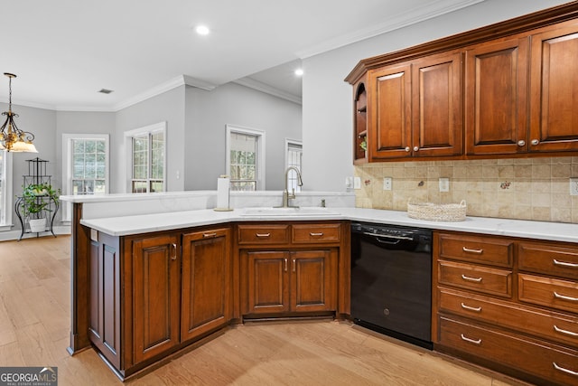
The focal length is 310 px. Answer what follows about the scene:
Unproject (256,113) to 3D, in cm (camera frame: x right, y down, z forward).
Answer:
(-58, -140, 536)

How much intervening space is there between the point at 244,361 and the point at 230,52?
3296mm

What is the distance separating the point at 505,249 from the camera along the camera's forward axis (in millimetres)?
1830

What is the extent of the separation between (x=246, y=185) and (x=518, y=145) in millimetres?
4006

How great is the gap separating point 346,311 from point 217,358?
107 centimetres

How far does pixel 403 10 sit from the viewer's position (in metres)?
2.73

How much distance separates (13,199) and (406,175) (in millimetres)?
7139

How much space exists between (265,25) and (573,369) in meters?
3.46

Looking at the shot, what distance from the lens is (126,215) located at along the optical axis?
238cm

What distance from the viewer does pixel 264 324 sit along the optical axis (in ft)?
8.30

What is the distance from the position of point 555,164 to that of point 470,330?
1322 millimetres

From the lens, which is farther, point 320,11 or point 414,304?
point 320,11

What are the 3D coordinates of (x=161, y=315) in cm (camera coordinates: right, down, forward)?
(-82, 79, 197)

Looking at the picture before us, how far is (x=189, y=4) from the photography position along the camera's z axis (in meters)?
2.72

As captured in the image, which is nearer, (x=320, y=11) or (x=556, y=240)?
(x=556, y=240)

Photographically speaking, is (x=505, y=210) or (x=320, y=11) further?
(x=320, y=11)

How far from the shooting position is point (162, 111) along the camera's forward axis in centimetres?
500

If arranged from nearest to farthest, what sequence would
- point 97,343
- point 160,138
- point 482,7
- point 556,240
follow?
1. point 556,240
2. point 97,343
3. point 482,7
4. point 160,138

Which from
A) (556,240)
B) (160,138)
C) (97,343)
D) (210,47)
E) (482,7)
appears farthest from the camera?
(160,138)

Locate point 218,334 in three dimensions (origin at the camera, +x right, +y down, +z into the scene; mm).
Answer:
(-549, 1098, 2365)

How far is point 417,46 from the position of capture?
236cm

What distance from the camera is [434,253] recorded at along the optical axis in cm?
208

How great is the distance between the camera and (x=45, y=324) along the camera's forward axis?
2.49 meters
